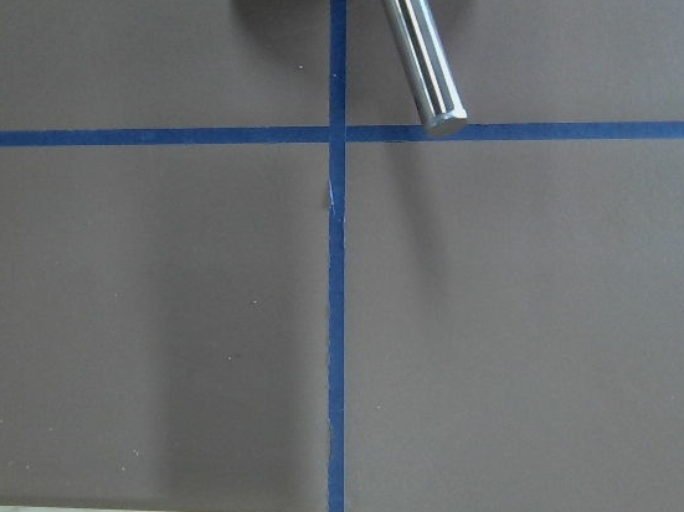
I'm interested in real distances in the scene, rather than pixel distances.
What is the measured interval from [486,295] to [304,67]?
0.589ft

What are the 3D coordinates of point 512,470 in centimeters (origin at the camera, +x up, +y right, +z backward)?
(-13.2, 10.4, -35.0)

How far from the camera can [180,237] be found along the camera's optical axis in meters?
0.363

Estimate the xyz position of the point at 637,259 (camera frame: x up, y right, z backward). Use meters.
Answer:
(-0.002, 0.177, -0.344)

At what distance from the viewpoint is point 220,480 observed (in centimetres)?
36.3

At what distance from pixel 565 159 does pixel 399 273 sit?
12.1 centimetres

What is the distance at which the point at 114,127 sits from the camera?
0.365 metres

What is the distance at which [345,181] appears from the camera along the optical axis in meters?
0.355

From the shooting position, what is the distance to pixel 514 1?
0.346m

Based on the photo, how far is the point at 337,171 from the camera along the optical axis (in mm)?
355

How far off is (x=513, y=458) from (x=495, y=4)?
0.907 feet

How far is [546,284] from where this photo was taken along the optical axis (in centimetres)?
34.7

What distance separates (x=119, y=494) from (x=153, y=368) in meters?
0.084

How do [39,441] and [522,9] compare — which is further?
[39,441]

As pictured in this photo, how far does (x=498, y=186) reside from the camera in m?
0.349

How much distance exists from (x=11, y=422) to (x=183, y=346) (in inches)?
4.91

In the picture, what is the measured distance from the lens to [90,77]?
366 mm

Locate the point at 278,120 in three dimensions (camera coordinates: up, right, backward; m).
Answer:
(0.084, -0.039, -0.357)

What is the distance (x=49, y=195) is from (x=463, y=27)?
28.0 cm
